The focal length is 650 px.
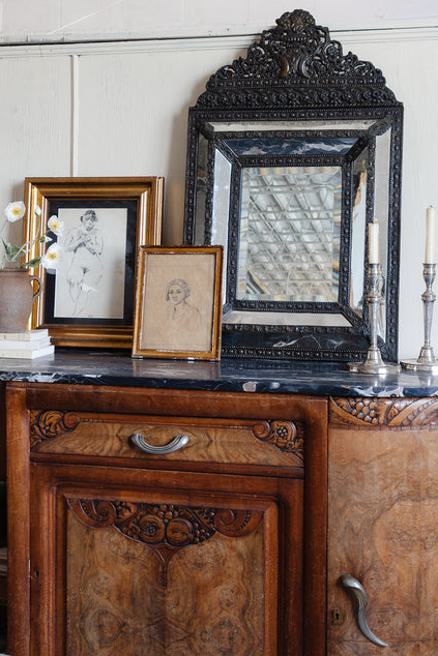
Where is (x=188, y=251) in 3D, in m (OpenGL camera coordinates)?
(-0.10, 0.25, -2.09)

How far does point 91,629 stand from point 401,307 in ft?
4.48

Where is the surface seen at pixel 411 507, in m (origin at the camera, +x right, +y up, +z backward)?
(0.47, -0.44, -1.57)

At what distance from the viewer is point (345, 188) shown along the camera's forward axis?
6.86 feet

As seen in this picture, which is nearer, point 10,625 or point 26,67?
point 10,625

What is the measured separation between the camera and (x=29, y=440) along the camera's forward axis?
1.73 metres

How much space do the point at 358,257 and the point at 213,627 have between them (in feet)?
3.88

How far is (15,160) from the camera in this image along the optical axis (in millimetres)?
2419

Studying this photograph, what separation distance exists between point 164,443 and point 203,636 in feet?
1.66

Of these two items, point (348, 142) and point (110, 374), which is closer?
point (110, 374)

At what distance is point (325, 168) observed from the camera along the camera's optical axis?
2.11m

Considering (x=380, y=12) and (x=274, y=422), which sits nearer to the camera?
(x=274, y=422)

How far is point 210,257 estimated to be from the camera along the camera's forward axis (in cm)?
208

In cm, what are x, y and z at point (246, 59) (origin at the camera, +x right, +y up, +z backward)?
(9, 90, -217)

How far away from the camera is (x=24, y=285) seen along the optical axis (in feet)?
6.73

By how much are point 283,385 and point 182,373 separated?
298 millimetres

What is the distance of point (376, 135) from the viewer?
208cm

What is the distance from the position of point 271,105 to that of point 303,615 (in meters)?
1.55

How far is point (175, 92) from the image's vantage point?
7.55ft

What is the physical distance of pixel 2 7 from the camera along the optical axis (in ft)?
8.07

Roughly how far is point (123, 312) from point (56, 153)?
66 cm

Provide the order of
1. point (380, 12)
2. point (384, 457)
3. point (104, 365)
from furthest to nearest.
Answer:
1. point (380, 12)
2. point (104, 365)
3. point (384, 457)

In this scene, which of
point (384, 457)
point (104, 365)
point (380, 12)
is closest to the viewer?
point (384, 457)
